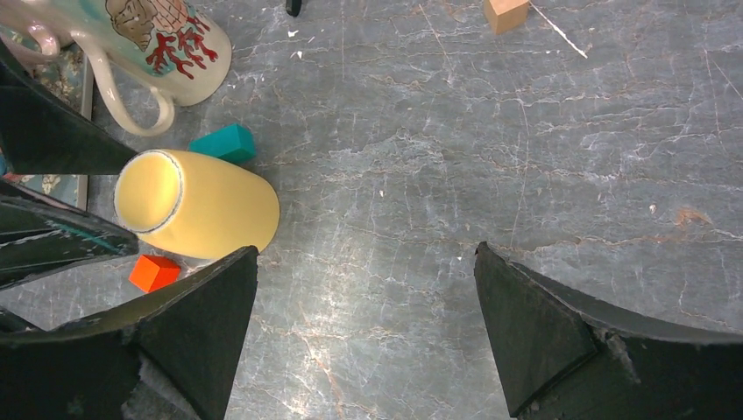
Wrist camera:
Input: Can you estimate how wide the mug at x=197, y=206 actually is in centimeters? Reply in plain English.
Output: I'd put it at 7.1 centimeters.
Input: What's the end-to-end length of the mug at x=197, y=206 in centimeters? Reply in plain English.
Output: It comes to about 11.7 centimeters.
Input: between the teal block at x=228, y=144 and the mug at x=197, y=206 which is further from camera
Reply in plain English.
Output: I'd go with the teal block.
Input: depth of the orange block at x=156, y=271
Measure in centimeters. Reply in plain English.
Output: Depth: 32.2 centimeters.
